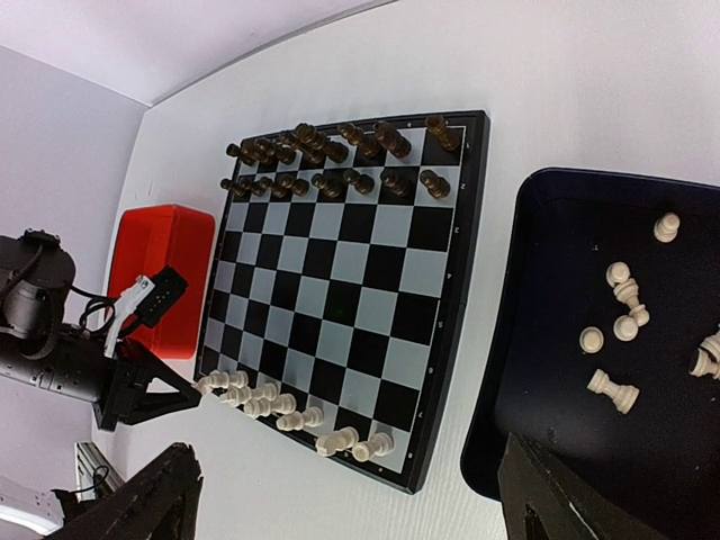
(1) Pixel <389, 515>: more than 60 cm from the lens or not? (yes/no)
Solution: No
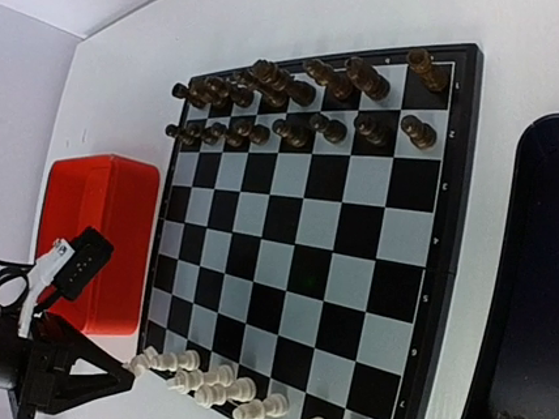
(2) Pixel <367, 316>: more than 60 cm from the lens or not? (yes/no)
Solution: No
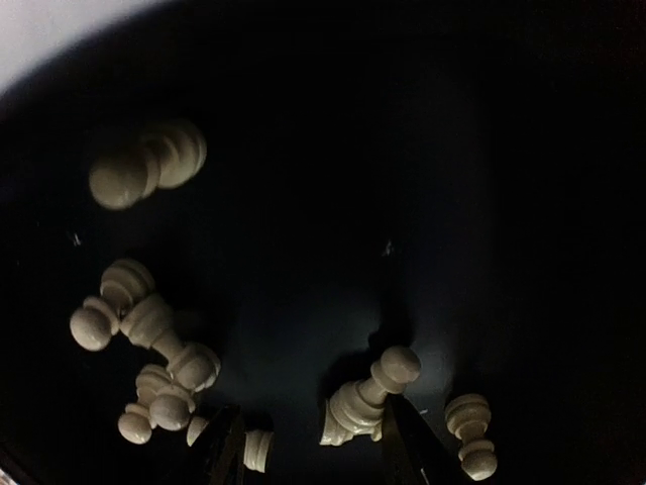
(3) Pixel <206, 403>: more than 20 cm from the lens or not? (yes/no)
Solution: No
